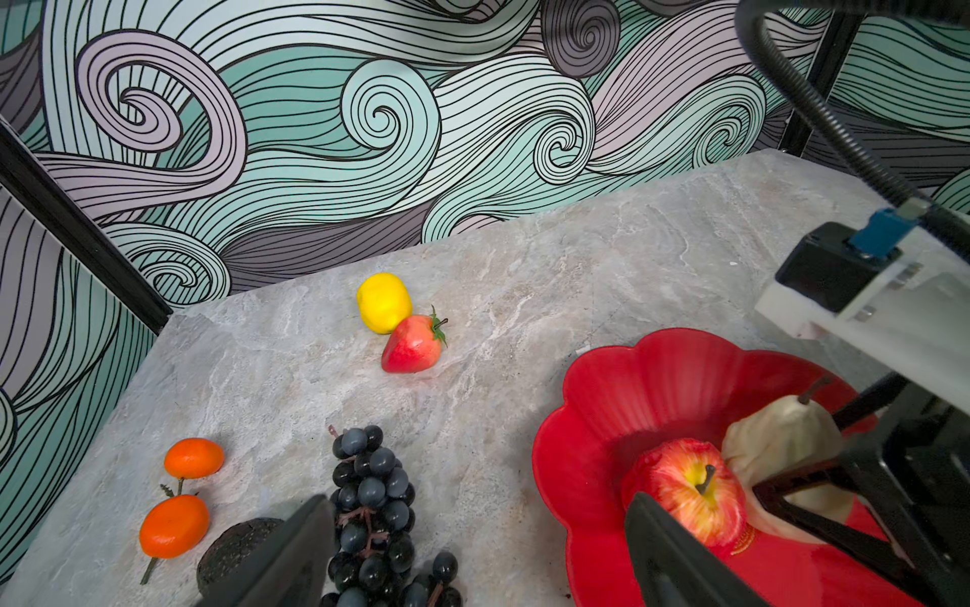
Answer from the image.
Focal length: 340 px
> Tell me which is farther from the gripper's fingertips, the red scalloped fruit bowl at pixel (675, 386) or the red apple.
the red scalloped fruit bowl
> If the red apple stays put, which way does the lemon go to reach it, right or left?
right
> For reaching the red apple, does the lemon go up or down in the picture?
down
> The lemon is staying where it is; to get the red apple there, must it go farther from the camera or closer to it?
farther
